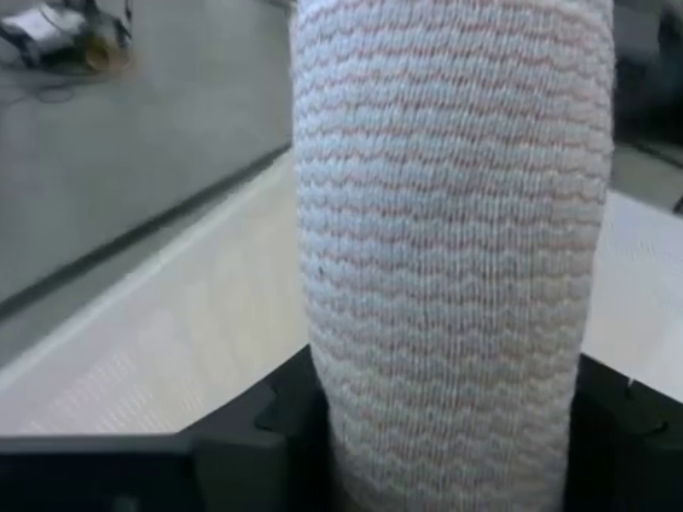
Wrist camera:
Which is nearer to the camera, would you say: the surface at [151, 77] or the white woven bandage roll at [451, 243]? Answer in a sentence.
From the camera's viewpoint, the closer of the surface at [151, 77] and the white woven bandage roll at [451, 243] is the white woven bandage roll at [451, 243].
what depth is the surface at [216, 357] at
Give it in cm. Answer in a sentence.
Along the camera's viewing axis, the surface at [216, 357] is 28.4 cm out.
The surface at [158, 238] and the surface at [568, 152]: which of them is farther from the lens? Answer in a sentence.
For the surface at [158, 238] versus the surface at [568, 152], the deeper object is the surface at [158, 238].
How distant is the white woven bandage roll at [451, 243] from the surface at [229, 239] in cm? Answer in a sentence.
Between the surface at [229, 239] and the white woven bandage roll at [451, 243], the distance is 21.0 cm.
What's the z-distance of the surface at [239, 363] from the camera in cm? Answer in a sentence.
In this image, the depth of the surface at [239, 363] is roughly 30.9 cm.
Measure how far the surface at [659, 128] and the surface at [239, 363] are from each other. Give it in cm. Answer in a sentence.
The distance separating the surface at [659, 128] and the surface at [239, 363] is roughly 26.8 cm.
Work out how far the surface at [659, 128] is from the camera's viewpoint. Give it in cm. Use a full sentence.
The distance between the camera and the surface at [659, 128] comes out to 18.1 cm.
Estimate how far from the lens the surface at [229, 239] is. Give it in cm. Tell me briefly.
The depth of the surface at [229, 239] is 25.5 cm.
